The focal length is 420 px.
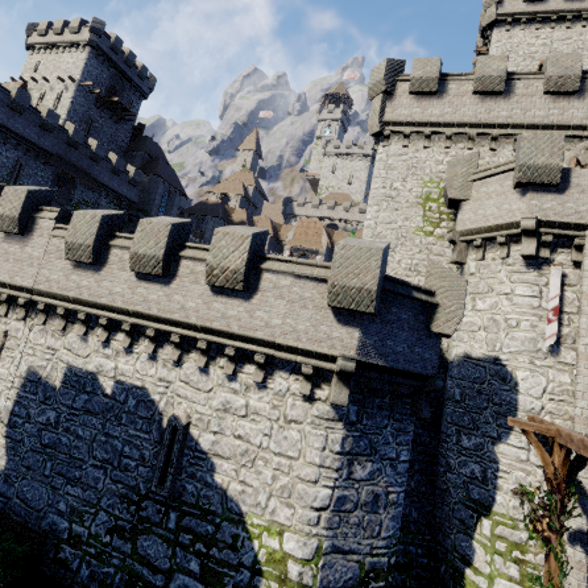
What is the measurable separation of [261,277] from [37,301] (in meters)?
9.03

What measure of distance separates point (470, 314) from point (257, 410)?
9318 millimetres

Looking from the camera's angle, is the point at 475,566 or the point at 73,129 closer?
the point at 475,566

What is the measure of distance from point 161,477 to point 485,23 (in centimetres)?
4011

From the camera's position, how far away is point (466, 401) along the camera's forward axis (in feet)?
53.8

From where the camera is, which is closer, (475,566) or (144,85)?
(475,566)

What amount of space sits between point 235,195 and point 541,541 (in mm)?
62658

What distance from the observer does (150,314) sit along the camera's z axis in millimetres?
14003

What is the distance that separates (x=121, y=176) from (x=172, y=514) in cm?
4033

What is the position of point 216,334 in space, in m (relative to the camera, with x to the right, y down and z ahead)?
(-2.42, 1.20, 13.35)

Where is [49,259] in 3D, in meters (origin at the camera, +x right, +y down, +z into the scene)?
(-9.33, -1.38, 15.79)

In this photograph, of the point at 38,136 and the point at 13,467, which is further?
the point at 38,136

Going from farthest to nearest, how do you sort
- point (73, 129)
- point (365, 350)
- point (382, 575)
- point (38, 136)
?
point (73, 129)
point (38, 136)
point (382, 575)
point (365, 350)

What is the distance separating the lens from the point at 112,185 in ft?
144

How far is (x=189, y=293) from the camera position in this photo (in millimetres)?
13798

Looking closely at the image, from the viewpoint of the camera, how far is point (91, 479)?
14.2 m

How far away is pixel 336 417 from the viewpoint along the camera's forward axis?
12.4 metres

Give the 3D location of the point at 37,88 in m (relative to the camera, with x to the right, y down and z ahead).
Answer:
(-29.62, -23.69, 45.57)

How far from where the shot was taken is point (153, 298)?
14.2 meters

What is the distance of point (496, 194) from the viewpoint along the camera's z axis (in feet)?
53.7

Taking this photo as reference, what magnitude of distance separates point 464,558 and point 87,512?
12391 millimetres

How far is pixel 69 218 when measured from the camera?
654 inches

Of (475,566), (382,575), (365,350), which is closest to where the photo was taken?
(365,350)
